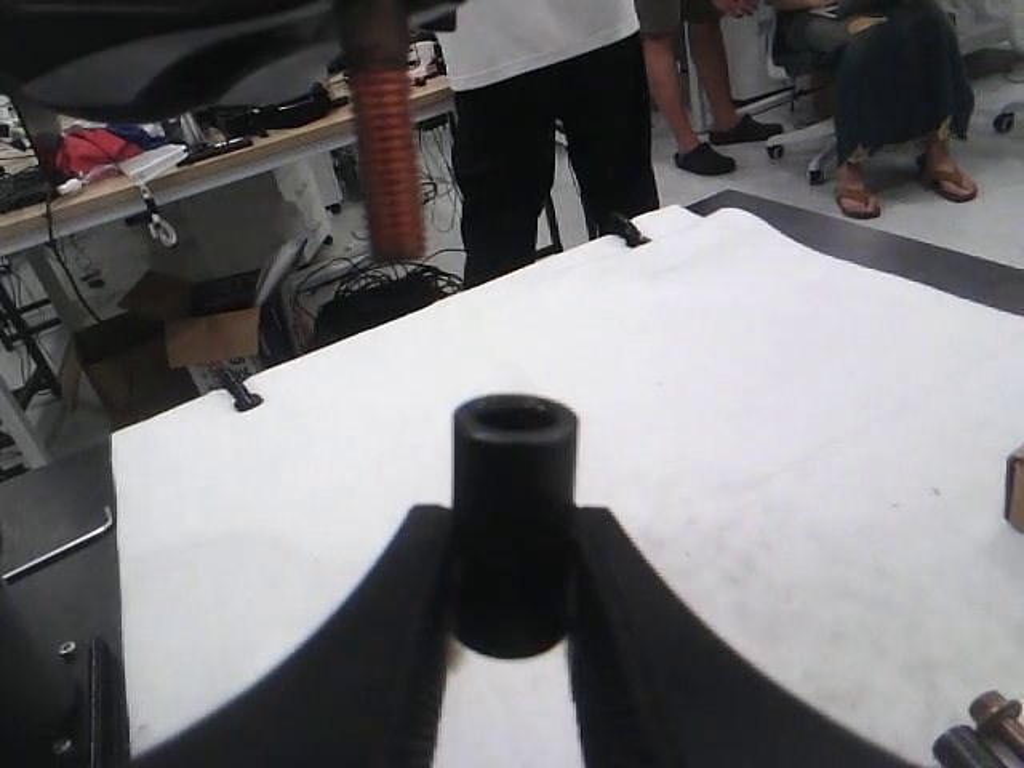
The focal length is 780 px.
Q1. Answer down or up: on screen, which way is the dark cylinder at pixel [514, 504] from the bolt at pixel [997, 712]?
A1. up

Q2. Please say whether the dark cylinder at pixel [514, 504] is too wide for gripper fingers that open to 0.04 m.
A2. no

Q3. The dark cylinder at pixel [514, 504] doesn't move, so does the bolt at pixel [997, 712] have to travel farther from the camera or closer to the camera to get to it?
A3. closer

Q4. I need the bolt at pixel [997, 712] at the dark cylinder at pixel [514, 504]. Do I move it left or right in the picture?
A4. left

